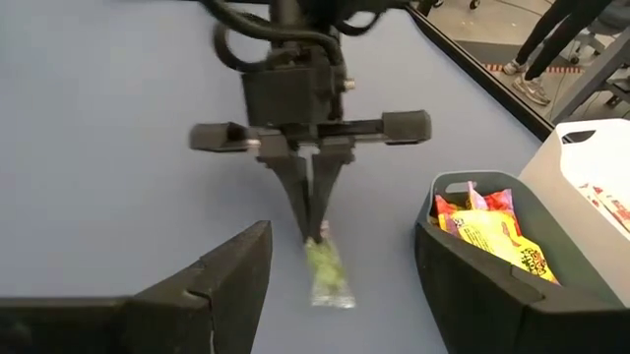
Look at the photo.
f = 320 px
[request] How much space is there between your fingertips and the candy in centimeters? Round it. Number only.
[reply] 15
